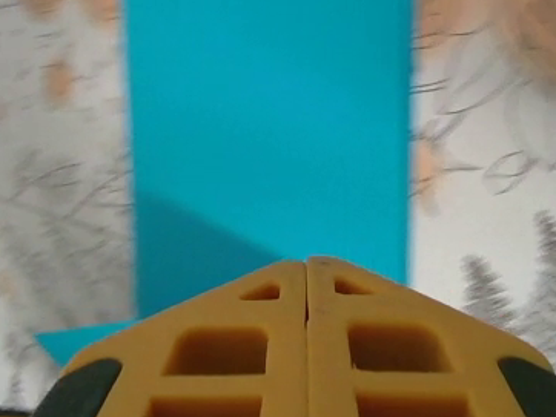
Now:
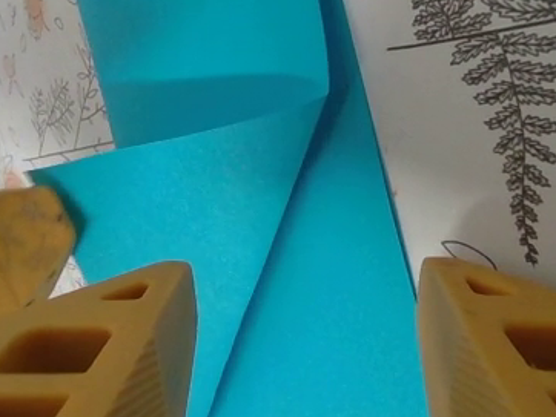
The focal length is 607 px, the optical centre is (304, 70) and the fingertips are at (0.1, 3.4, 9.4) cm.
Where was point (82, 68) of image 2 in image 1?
[107, 163]
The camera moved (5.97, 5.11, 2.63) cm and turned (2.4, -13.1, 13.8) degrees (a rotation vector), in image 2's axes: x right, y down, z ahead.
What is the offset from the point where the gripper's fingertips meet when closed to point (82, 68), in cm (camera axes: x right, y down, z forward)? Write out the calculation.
Match in image 1: (107, 163)
Lens distortion: small
With the camera's turn undone = (107, 163) rotated by (-2.4, 13.1, -13.8) degrees = (279, 211)
Parallax in x = 279 - 82 = 197 px
Pixels from centre = 279 - 304 = -25 px
Depth = (focal length * move right - pixels from centre * move ahead) / parallax = (607 * 5.97 - (-25) * 2.63) / 197 = (3623.79 - (-65.75)) / 197 = 3689.54 / 197 = 18.7 cm
Right of the camera = (x - centre x) * depth / focal length = (82 - 304) * 18.7 / 607 = -6.8 cm
Down from the camera = (y - centre y) * depth / focal length = (68 - 70) * 18.7 / 607 = -0.1 cm
Offset = (right, down, depth) - fingertips = (-6.8, -0.1, 18.7) - (0.1, 3.4, 9.4) = (-6.9, -3.5, 9.3) cm
Would closing now pinch that exact spot? no
